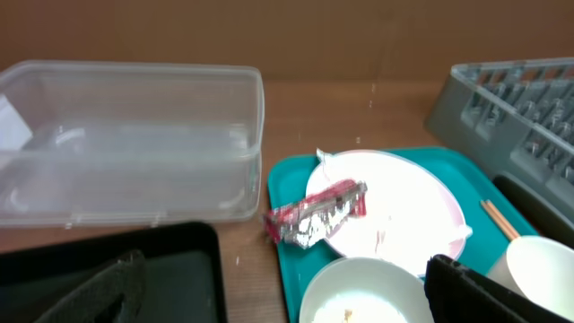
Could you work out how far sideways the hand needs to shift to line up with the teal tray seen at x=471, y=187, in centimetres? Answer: 25.9 cm to the right.
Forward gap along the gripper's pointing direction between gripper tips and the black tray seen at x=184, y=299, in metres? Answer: 0.114 m.
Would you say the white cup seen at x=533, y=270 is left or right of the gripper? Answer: Right.
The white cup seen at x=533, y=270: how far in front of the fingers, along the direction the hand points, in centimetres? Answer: 9.5 cm.
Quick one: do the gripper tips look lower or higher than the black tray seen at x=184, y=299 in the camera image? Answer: Higher.
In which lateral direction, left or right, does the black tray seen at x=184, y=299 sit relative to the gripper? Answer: Left.
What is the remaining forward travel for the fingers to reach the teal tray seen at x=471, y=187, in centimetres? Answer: 28.1 cm.
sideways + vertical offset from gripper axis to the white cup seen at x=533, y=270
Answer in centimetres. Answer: 19.3 cm to the right / 10.3 cm down.
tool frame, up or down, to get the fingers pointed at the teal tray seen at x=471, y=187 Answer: Down.
